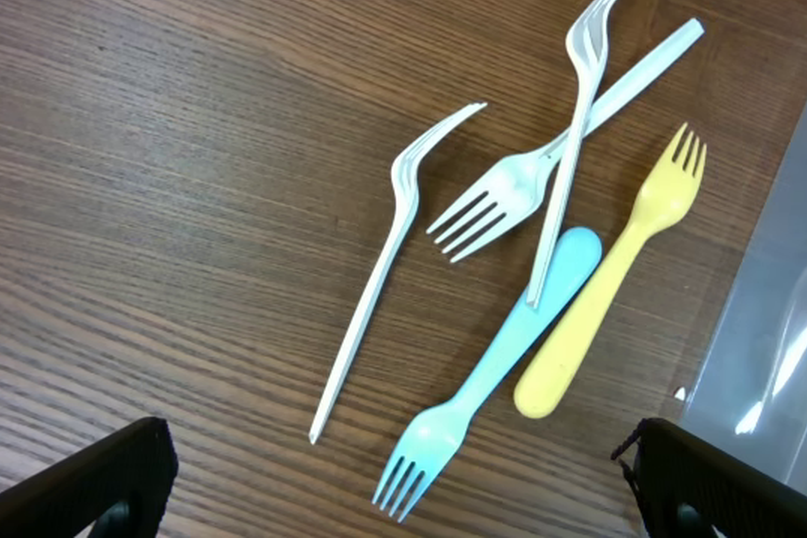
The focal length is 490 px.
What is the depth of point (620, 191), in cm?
23.4
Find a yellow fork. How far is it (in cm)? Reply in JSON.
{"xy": [611, 283], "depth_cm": 23.0}
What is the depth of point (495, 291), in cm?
22.9
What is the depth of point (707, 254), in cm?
24.0
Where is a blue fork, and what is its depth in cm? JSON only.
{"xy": [504, 358], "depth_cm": 22.2}
